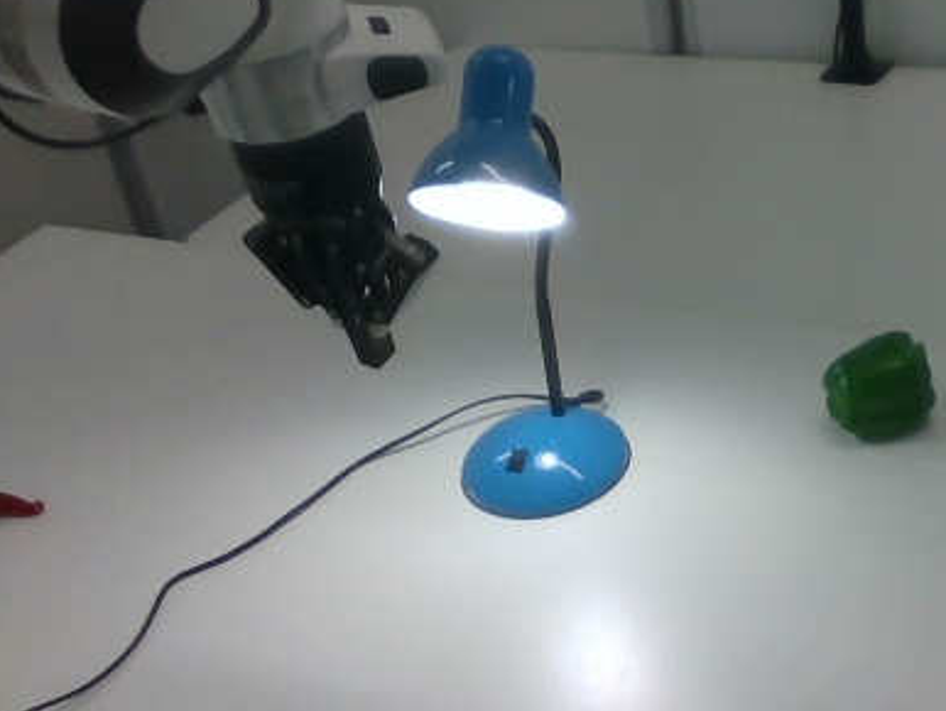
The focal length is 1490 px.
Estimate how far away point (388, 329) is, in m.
0.92
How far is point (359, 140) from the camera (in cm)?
82.2
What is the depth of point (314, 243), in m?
0.87
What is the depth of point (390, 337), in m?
0.92
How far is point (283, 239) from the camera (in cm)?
89.4
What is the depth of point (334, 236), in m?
0.85
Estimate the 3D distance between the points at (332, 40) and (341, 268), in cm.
14.5
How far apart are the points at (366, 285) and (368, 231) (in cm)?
5.1
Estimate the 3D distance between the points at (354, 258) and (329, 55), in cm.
13.4
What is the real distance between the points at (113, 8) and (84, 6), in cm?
1.2
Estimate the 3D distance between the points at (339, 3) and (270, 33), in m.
0.05
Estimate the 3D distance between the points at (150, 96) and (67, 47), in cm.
4.2
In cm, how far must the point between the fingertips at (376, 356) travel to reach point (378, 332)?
3.3
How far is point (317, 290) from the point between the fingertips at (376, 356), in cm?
6.5
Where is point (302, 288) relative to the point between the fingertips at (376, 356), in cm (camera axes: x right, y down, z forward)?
-3.8, -4.1, -3.3
